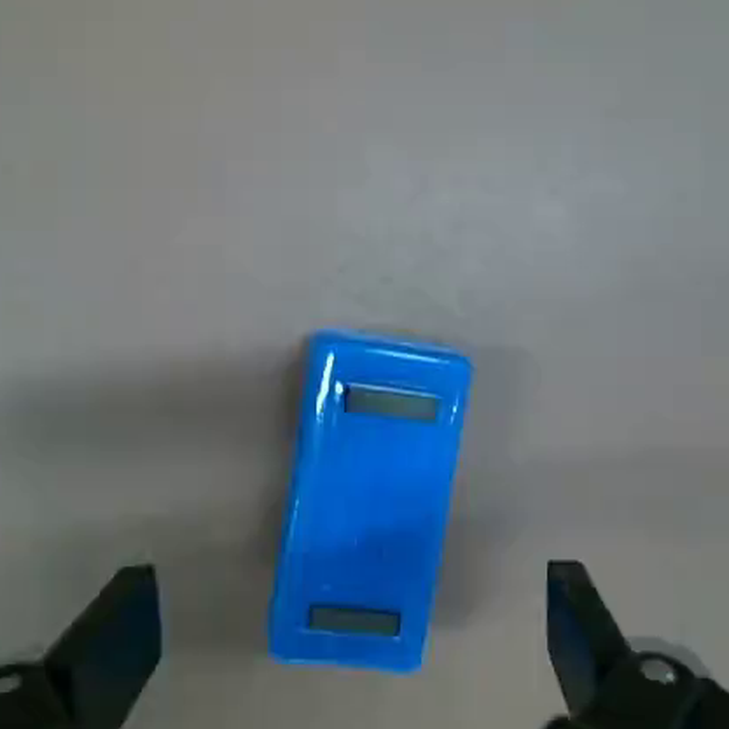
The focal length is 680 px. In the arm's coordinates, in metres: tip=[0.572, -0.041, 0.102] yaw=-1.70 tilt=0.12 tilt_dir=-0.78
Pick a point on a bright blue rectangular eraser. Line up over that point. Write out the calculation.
Bright blue rectangular eraser: pixel (383, 402)
Going straight down, the gripper lands at: (356, 500)
Gap right in the picture ≈ 0.009 m
Gap up in the picture ≈ 0.031 m
Picture right, in the arm's axes = (cos(yaw), sin(yaw)) = (cos(-1.70), sin(-1.70)) = (-0.129, -0.992)
Picture up, in the arm's axes = (-sin(yaw), cos(yaw)) = (0.992, -0.129)
Move = gap right × picture right + gap up × picture up = 0.009 × (-0.129, -0.992) + 0.031 × (0.992, -0.129) = (0.030, -0.013) m
New position = tip + move = (0.572, -0.041) + (0.030, -0.013) = (0.602, -0.054) m
Length of the move = √(0.030² + (-0.013)²) = 0.033 m
Lined up before moving (within 0.02 m)? 0.033 ≥ 0.02, so no
